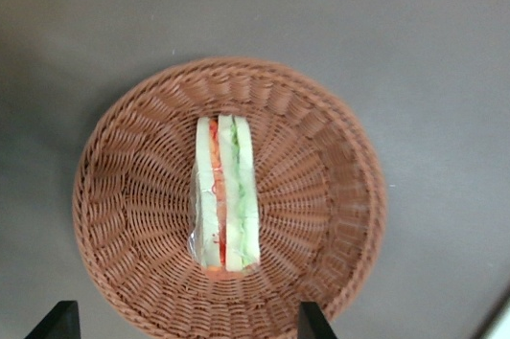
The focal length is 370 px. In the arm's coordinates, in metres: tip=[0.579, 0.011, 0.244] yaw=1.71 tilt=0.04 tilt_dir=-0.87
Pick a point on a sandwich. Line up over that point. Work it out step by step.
Sandwich: pixel (225, 193)
Where the gripper would land: (207, 223)
Offset right in the picture: about 0.014 m
Offset up in the picture: about 0.020 m
Picture right, in the arm's axes = (cos(yaw), sin(yaw)) = (cos(1.71), sin(1.71)) = (-0.139, 0.990)
Picture up, in the arm's axes = (-sin(yaw), cos(yaw)) = (-0.990, -0.139)
Move = offset right * picture right + offset up * picture up = 0.014 * (-0.139, 0.990) + 0.020 * (-0.990, -0.139) = (-0.022, 0.011) m
Goal = tip + move = (0.579, 0.011) + (-0.022, 0.011) = (0.557, 0.022) m
Distance to move = sqrt((-0.022)^2 + 0.011^2) = 0.025 m
Lined up before the move (within 0.02 m)? 0.025 >= 0.02, so no
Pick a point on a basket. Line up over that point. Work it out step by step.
Basket: pixel (116, 241)
Where the gripper would land: (207, 223)
Offset right in the picture: about -0.101 m
Offset up in the picture: about -0.044 m
Picture right, in the arm's axes = (cos(yaw), sin(yaw)) = (cos(1.71), sin(1.71)) = (-0.139, 0.990)
Picture up, in the arm's axes = (-sin(yaw), cos(yaw)) = (-0.990, -0.139)
Move = offset right * picture right + offset up * picture up = -0.101 * (-0.139, 0.990) + (-0.044) * (-0.990, -0.139) = (0.058, -0.094) m
Goal = tip + move = (0.579, 0.011) + (0.058, -0.094) = (0.637, -0.083) m
Distance to move = sqrt(0.058^2 + (-0.094)^2) = 0.110 m
Lined up before the move (within 0.02 m)? 0.110 >= 0.02, so no
